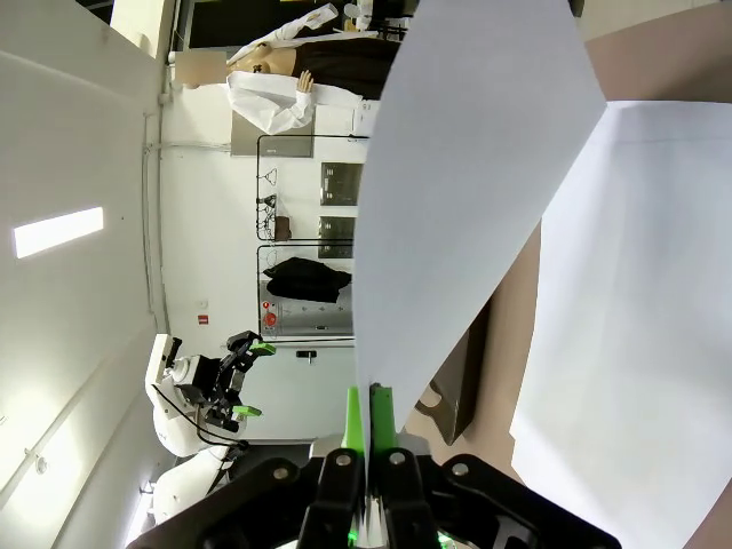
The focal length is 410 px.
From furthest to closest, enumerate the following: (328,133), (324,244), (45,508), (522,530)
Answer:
(324,244) → (328,133) → (45,508) → (522,530)

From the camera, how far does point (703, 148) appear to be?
0.155 metres

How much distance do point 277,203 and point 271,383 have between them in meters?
2.210

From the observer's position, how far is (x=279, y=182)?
418.5 centimetres

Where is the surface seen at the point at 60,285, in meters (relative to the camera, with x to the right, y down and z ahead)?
(-2.083, -0.017, 2.246)

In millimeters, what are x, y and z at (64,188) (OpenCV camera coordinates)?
(-2071, -680, 2221)

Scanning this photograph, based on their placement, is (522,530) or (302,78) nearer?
(522,530)

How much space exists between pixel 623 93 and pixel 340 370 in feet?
16.321

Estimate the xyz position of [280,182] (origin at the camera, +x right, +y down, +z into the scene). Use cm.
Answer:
(-91.9, -110.8, 418.8)

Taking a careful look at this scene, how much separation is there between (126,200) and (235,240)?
4.301 feet

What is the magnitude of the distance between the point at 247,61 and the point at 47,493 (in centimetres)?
278.2

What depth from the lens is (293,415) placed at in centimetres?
510.0

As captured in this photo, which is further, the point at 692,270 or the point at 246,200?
the point at 246,200

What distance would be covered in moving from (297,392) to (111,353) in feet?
8.184

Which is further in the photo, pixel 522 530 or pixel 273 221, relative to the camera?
pixel 273 221

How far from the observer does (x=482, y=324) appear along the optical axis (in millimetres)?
427

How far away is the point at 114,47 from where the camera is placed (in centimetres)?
249.2

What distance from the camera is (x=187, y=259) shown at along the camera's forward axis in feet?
13.959

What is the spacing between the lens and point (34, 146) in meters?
1.794

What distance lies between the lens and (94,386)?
2669 mm

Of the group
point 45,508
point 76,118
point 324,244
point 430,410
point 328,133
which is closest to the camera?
point 430,410

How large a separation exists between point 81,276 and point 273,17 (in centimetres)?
315.0

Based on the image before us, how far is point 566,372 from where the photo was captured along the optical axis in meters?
0.290
